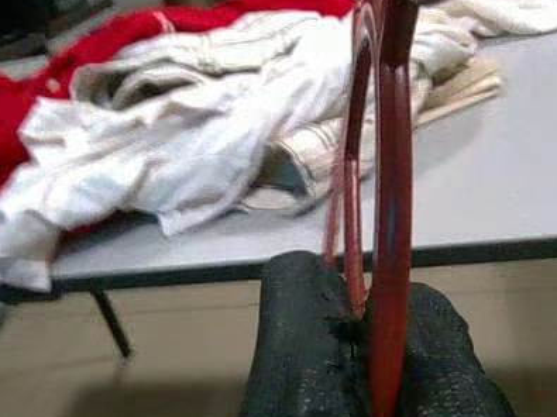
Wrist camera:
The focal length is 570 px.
Is it the case that the point at [443, 402] is closer to the camera than the point at [31, 231]?

yes

I'm trying to figure out if the point at [480, 6] or the point at [310, 66] is closer to the camera. Which? Tell me briefly.

That would be the point at [310, 66].

What's the distance from my viewpoint to the point at [464, 204]? Report lengths in cm. Tell me briefly.

Roughly 33.9 cm from the viewpoint.

What's the camera's distance to the point at [64, 55]? Report lengths in cm. Tell me briefly.

Maybe 52.9 cm.

